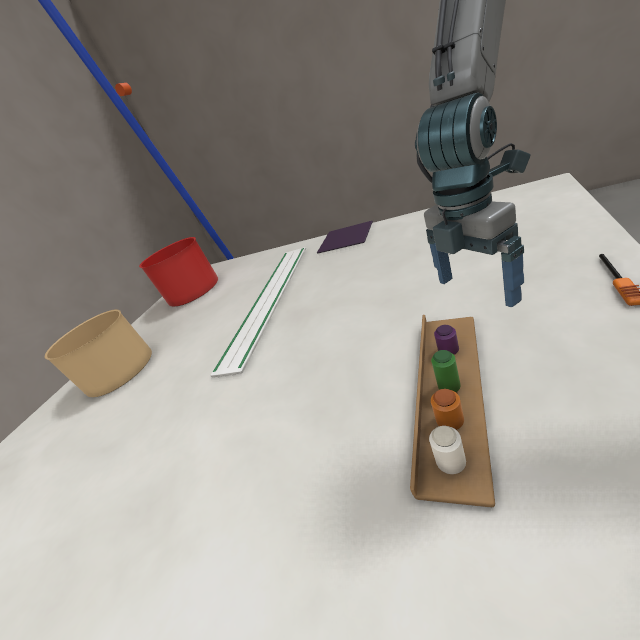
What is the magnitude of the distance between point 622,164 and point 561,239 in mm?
2468

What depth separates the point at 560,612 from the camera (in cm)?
42.6

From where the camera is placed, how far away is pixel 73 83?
2929 millimetres

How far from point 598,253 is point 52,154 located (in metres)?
3.62

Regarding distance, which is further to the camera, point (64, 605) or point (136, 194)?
point (136, 194)

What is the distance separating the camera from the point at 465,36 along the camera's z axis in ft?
1.15

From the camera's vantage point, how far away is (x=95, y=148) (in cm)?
303.5

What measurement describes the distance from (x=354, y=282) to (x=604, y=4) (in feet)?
8.80

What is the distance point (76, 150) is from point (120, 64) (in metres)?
1.05

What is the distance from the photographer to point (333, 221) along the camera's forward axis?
359.9cm

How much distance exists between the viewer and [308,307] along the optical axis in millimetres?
1303

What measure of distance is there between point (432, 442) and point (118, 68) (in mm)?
4311

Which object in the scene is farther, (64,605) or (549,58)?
(549,58)

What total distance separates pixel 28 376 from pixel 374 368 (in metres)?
2.69

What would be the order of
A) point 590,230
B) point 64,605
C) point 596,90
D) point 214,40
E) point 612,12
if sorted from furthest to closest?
1. point 214,40
2. point 596,90
3. point 612,12
4. point 590,230
5. point 64,605

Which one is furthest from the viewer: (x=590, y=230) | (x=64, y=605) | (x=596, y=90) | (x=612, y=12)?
(x=596, y=90)

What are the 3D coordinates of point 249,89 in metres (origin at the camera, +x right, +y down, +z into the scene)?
(-0.639, -2.089, 3.034)

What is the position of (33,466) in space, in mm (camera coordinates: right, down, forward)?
(-954, 488, 1115)

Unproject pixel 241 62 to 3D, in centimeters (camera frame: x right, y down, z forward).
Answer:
(-68.5, -224.7, 292.1)

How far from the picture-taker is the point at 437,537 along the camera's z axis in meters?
0.54

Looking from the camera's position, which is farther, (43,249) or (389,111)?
(389,111)

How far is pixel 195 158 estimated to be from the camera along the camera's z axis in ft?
11.76

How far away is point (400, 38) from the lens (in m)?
2.54
